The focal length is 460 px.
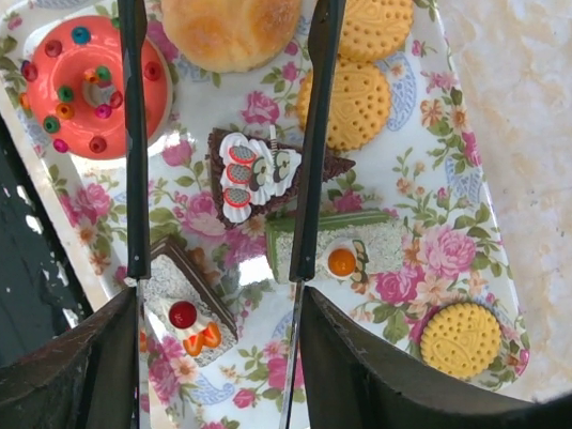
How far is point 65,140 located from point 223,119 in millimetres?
81

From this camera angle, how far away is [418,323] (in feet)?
0.944

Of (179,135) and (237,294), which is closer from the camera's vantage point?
(179,135)

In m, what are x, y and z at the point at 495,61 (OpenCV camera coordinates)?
(0.113, -0.083, 0.267)

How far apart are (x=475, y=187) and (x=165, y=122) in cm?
17.1

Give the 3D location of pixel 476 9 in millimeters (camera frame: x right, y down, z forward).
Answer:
(100, -108, 260)

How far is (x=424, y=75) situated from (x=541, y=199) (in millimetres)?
104

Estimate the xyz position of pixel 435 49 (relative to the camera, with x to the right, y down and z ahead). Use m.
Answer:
(0.075, -0.084, 0.248)

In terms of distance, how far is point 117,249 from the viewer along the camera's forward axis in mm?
251

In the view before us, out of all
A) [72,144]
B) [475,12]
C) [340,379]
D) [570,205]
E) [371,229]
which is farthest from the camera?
[570,205]

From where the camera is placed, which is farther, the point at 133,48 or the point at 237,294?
the point at 237,294

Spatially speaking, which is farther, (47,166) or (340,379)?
(47,166)

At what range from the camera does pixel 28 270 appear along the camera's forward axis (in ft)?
0.808

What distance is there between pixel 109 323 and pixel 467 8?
0.247 m

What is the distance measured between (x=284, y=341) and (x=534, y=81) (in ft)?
0.664

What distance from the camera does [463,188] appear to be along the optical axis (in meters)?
0.272

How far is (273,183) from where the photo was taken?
0.219m

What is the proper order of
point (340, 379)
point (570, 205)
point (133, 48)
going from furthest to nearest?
point (570, 205), point (133, 48), point (340, 379)

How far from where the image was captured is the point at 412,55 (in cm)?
25.6

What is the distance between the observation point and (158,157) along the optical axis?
24.4cm

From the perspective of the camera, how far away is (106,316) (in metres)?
0.107

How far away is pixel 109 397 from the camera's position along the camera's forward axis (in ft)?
0.312
